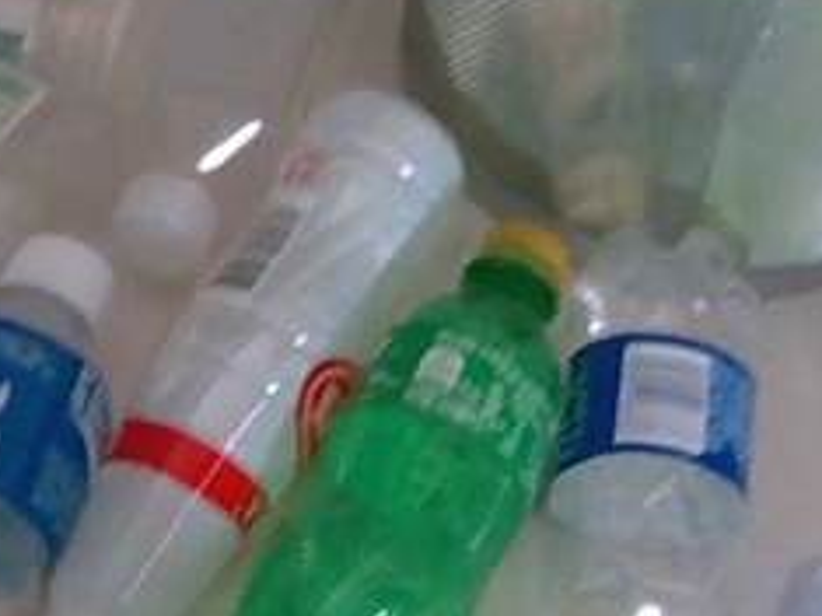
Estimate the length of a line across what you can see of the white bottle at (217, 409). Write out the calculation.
True size ≈ 4.6 cm
Endpoints: (152, 367), (296, 460)
Apparent size = √((296 - 152)² + (460 - 367)²) = 171 px
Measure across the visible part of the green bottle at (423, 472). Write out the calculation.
True size ≈ 5.7 cm
Endpoints: (330, 427), (522, 520)
Apparent size = √((522 - 330)² + (520 - 427)²) = 213 px
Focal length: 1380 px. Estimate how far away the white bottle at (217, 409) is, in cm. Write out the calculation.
Depth = focal length × true size / apparent size = 1380 × 4.6 / 171 = 37.1 cm
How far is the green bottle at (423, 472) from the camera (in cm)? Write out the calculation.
Depth = focal length × true size / apparent size = 1380 × 5.7 / 213 = 36.9 cm
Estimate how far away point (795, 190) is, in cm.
44.2
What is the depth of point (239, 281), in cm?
38.7
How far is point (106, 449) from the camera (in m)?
0.366
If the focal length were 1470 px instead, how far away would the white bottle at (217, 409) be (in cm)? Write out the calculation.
Depth = focal length × true size / apparent size = 1470 × 4.6 / 171 = 39.5 cm
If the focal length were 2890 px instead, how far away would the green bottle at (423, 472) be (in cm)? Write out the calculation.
Depth = focal length × true size / apparent size = 2890 × 5.7 / 213 = 77.3 cm
